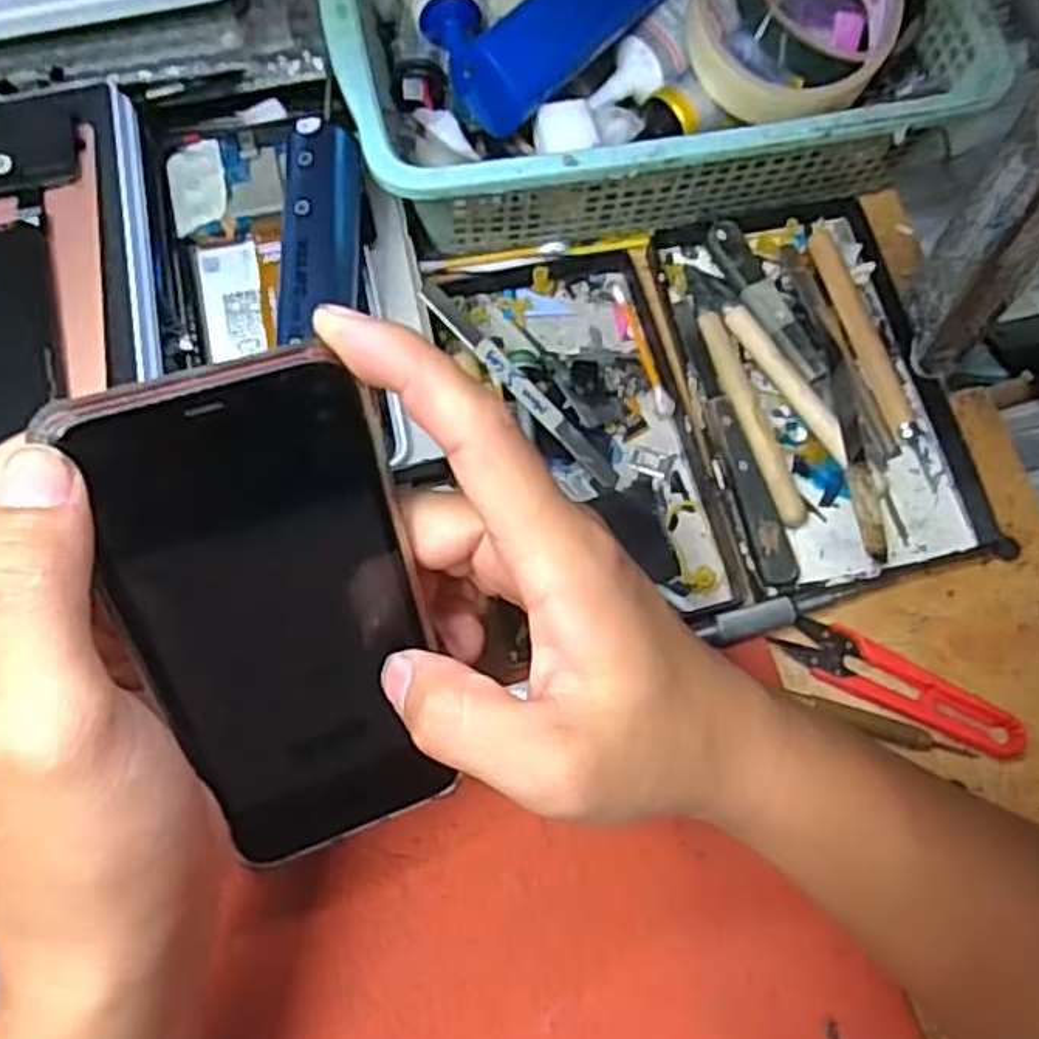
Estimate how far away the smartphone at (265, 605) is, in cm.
24.2
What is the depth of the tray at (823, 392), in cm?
38.3
